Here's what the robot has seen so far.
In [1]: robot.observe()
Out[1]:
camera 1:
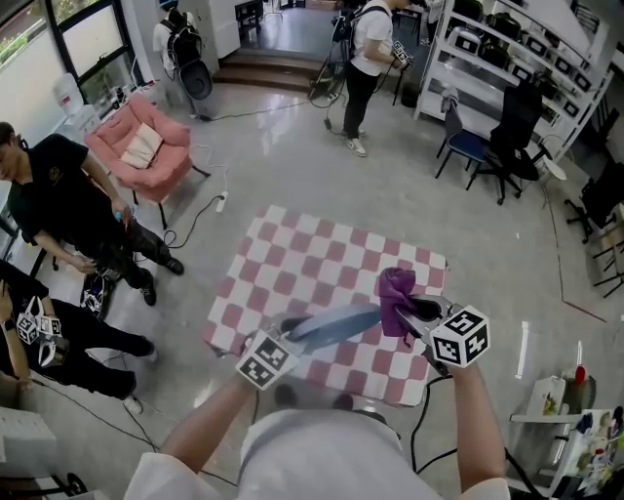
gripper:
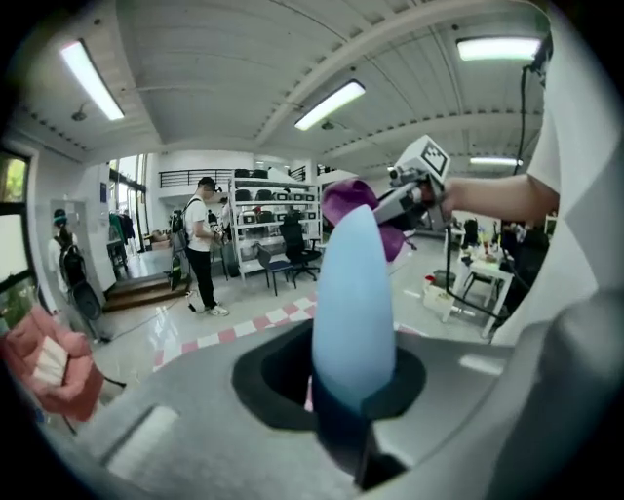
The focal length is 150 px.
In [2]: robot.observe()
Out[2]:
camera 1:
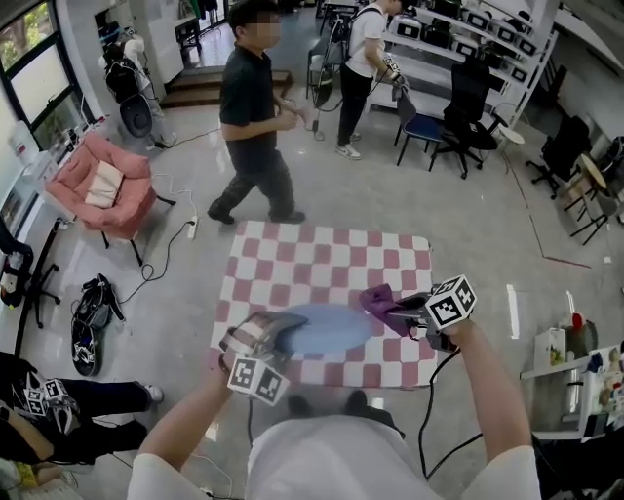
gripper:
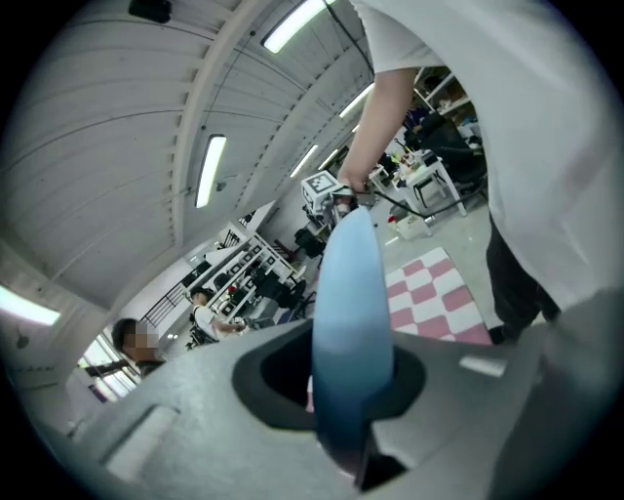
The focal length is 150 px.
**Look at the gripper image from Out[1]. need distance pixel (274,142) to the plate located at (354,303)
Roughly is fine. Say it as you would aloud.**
Three hundred seventy-seven centimetres

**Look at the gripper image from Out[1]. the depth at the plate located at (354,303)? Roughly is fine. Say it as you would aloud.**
Seven centimetres

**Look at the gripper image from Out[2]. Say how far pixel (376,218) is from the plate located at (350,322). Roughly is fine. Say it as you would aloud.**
Three hundred seventy-one centimetres

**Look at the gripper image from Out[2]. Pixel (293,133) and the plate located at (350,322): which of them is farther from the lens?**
Pixel (293,133)

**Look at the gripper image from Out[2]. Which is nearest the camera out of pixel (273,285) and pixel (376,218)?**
Pixel (273,285)

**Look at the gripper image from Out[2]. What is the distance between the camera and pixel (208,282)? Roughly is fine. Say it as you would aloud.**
Two hundred thirty-nine centimetres

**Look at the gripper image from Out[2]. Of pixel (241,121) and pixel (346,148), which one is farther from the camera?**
Pixel (346,148)

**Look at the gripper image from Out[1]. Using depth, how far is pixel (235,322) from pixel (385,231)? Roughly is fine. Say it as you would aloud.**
One hundred ninety-two centimetres

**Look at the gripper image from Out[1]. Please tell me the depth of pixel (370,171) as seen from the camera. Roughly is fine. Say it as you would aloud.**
Four hundred forty-three centimetres

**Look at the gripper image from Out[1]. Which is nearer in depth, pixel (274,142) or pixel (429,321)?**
Pixel (429,321)

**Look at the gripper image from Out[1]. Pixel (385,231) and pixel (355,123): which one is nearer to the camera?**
Pixel (385,231)

